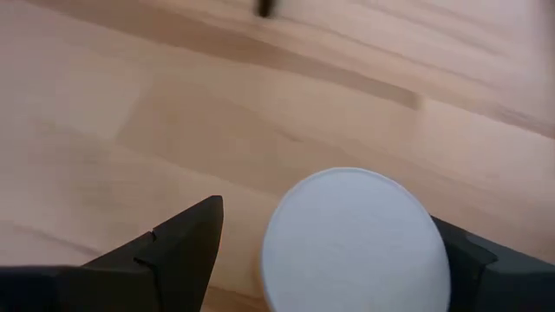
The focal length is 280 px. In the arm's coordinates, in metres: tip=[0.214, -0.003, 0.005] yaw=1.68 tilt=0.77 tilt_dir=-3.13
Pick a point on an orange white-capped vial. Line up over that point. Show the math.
Orange white-capped vial: pixel (355, 238)
Spot straight below the gripper: (302, 205)
Offset right in the image ~ 0.006 m
Offset up in the image ~ -0.018 m
Image right, in the arm's axes = (cos(yaw), sin(yaw)) = (cos(1.68), sin(1.68)) = (-0.109, 0.994)
Image up, in the arm's axes = (-sin(yaw), cos(yaw)) = (-0.994, -0.109)
Move = offset right * image right + offset up * image up = 0.006 * (-0.109, 0.994) + (-0.018) * (-0.994, -0.109) = (0.017, 0.008) m
Goal = tip + move = (0.214, -0.003) + (0.017, 0.008) = (0.231, 0.005) m
Length of the move = sqrt(0.017**2 + 0.008**2) = 0.019 m
Lined up before moving (within 0.02 m)? 0.019 < 0.02, so yes
